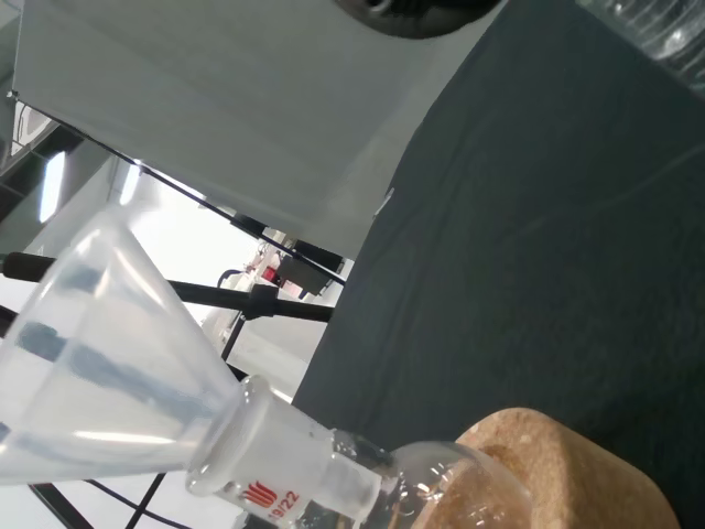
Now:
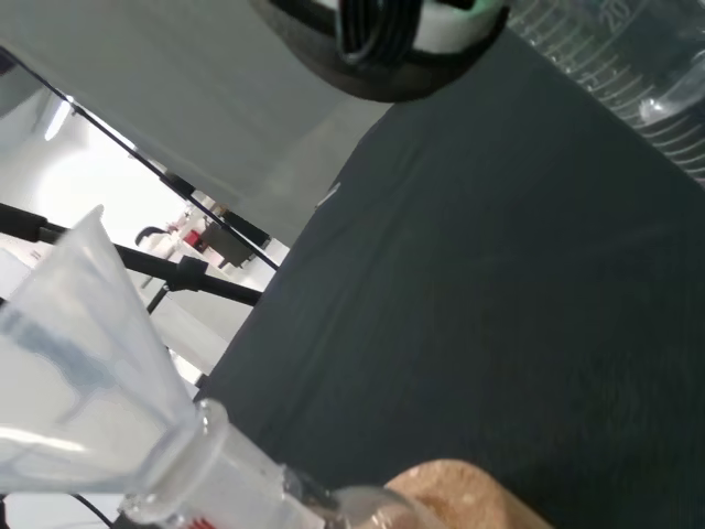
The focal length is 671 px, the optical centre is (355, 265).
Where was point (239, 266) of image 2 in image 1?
[318, 294]
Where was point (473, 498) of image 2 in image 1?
[529, 437]
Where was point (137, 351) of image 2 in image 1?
[168, 331]
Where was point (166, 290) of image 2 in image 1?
[244, 320]
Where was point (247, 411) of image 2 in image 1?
[331, 418]
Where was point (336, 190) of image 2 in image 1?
[391, 195]
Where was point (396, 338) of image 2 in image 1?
[458, 318]
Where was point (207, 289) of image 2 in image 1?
[282, 313]
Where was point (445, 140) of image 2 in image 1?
[484, 120]
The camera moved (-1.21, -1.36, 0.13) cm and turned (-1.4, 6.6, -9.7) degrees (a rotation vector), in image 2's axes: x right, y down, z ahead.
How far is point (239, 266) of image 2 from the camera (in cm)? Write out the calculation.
Same point in image 1: (318, 294)
Lens distortion: small
Corrected for the turn = (318, 294) rotated by (1.4, -6.6, 9.7) degrees = (237, 265)
Shift in x = 237 - 239 = -2 px, too small to triangulate
Estimated depth ≈ 542.4 cm
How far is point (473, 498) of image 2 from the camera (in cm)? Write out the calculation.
Same point in image 1: (529, 437)
Lens distortion: small
Corrected for the turn = (529, 437) rotated by (1.4, -6.6, 9.7) degrees = (419, 436)
Shift in y = 436 - 498 = -62 px
Pixels from centre = 436 - 265 = 171 px
Depth = (focal length × move down - pixels from centre × move ahead) / shift = (671 × (-1.36) - 171 × 0.13) / (-62) = (-912.56 - 22.23) / (-62) = -934.79 / (-62) = 15.1 cm
